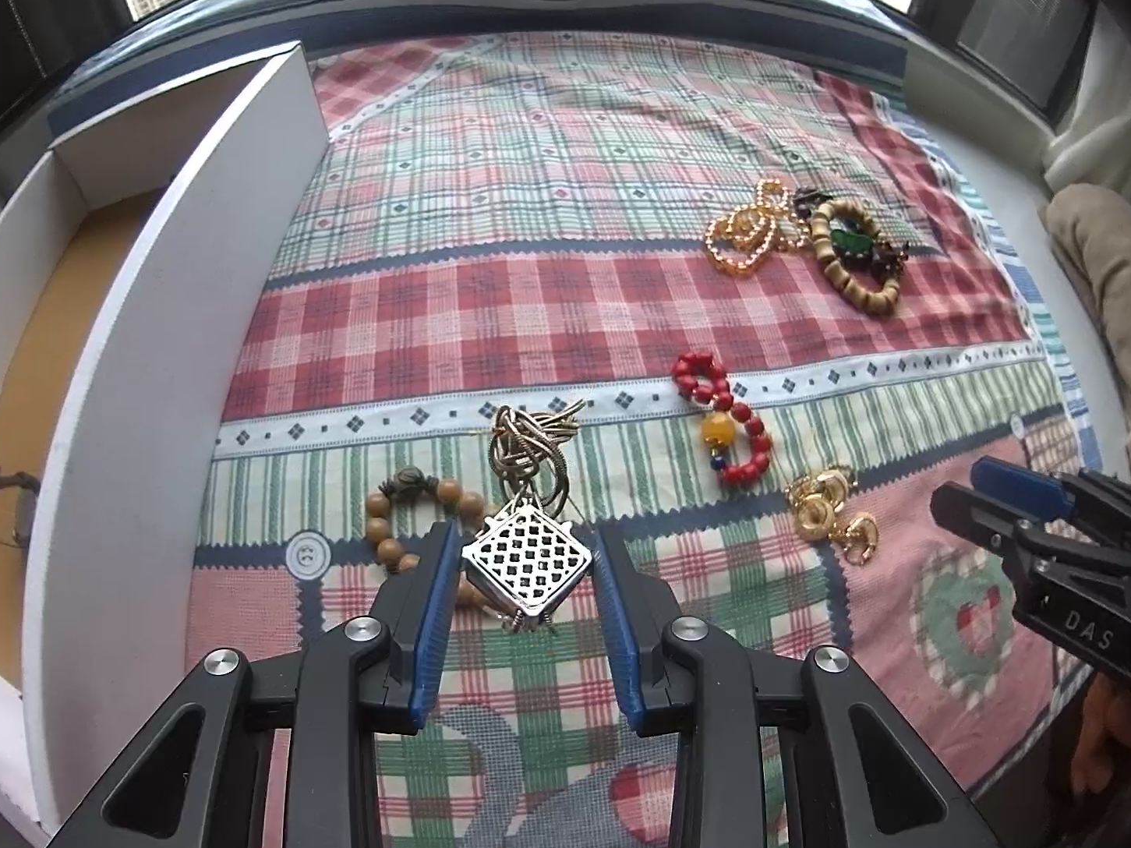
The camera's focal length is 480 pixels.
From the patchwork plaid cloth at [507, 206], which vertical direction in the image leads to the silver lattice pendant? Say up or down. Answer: down
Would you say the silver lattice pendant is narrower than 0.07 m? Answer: yes
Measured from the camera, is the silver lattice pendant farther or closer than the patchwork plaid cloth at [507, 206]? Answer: closer
